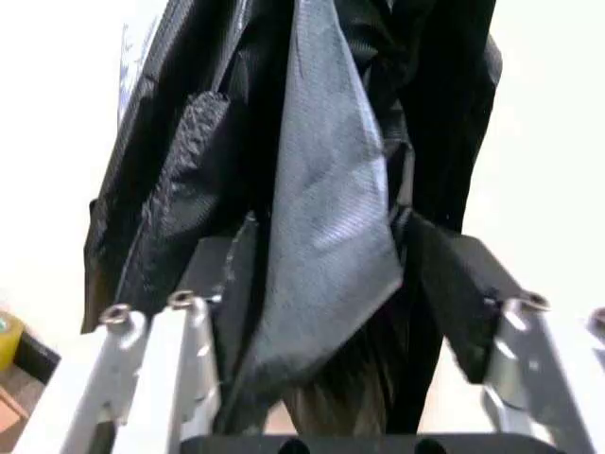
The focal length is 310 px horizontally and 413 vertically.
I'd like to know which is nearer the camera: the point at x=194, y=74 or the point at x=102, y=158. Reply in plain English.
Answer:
the point at x=194, y=74
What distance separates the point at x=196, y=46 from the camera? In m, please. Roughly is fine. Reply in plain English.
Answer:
It's roughly 0.10 m from the lens.
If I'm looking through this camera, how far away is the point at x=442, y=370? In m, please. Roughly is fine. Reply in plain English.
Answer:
Around 0.27 m.
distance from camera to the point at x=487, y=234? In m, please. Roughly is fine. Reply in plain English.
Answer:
It's about 0.24 m away.
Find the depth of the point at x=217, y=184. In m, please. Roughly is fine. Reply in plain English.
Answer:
Looks like 0.09 m.
